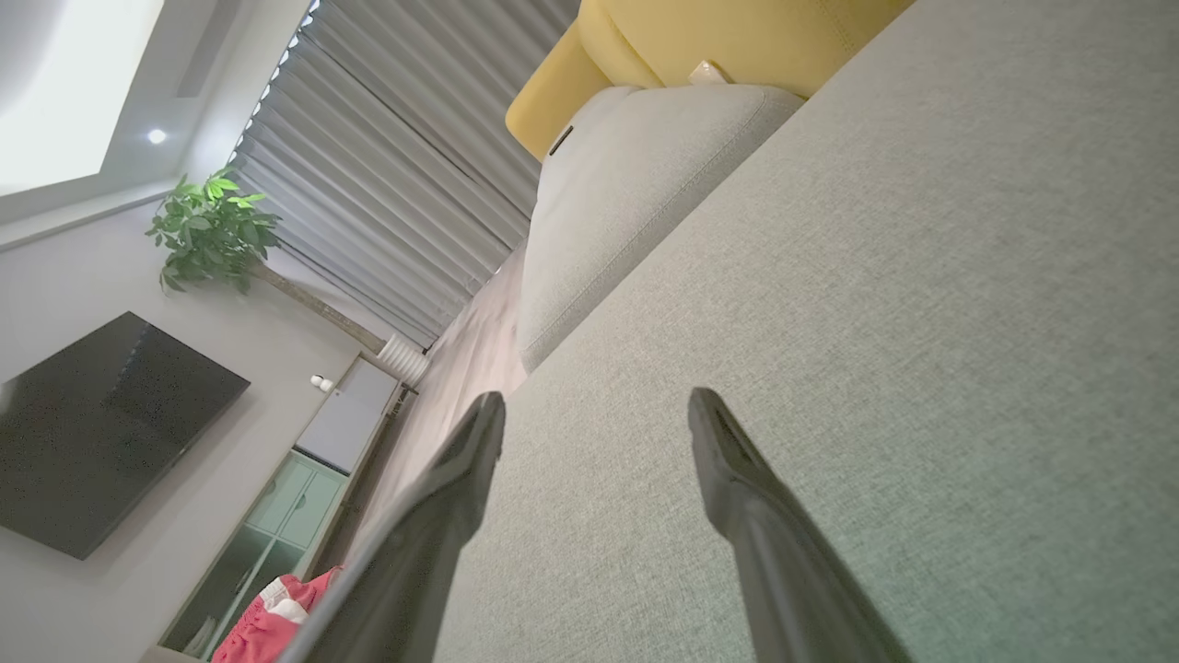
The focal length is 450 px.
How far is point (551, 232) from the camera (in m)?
0.95
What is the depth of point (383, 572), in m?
0.06
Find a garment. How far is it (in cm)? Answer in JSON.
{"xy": [272, 626], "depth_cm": 38.8}
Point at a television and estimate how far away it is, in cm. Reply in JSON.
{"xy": [101, 433], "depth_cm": 197.8}
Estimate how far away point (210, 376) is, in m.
2.55
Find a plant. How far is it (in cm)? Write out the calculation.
Location: (207, 231)
Opposite edges: (177, 290), (240, 192)
Size in pixels = sqrt((240 - 177)**2 + (290 - 192)**2) = 117 px
True size ~ 77.1 cm
Distance from the camera = focal length * true size / size in pixels = 450 * 77.1 / 117 = 296.5 cm
